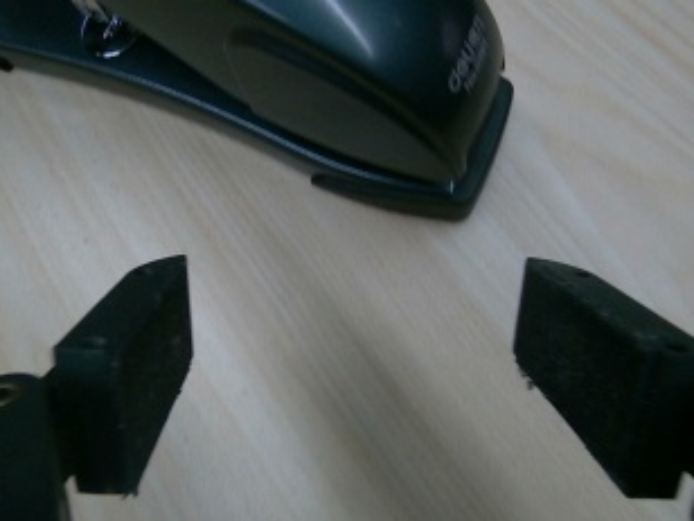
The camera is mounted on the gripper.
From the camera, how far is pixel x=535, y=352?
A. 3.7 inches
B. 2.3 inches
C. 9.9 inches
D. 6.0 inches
A.

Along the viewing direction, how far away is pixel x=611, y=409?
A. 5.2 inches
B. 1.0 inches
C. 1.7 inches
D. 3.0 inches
D.

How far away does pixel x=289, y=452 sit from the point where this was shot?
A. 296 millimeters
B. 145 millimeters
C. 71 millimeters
B.

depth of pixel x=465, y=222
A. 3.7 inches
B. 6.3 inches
B.

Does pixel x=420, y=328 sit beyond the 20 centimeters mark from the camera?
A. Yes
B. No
B.

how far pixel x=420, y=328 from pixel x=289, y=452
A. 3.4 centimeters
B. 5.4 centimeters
B.

